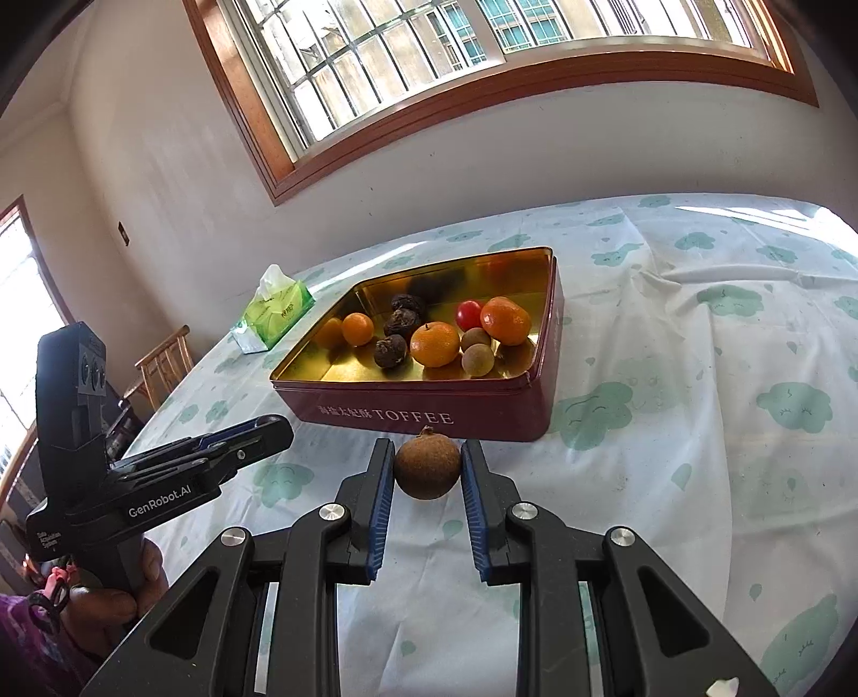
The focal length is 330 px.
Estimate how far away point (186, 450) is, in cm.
17.4
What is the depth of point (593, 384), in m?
0.199
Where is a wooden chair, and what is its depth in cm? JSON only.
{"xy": [161, 360], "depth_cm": 109.8}
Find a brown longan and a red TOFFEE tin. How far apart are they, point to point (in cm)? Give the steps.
Brown longan: at (428, 468), depth ≈ 10.4 cm
Red TOFFEE tin: at (429, 416), depth ≈ 20.4 cm
Gap across the image ≈ 0.2 cm
Depth gap = 20.4 - 10.4 = 10.0 cm
Straight-line distance = √(gap across the image² + depth gap²) = √(0.2² + 10.0²) = 10.0 cm
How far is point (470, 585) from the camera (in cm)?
13.3
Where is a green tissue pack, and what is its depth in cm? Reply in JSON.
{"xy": [274, 317], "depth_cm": 48.1}
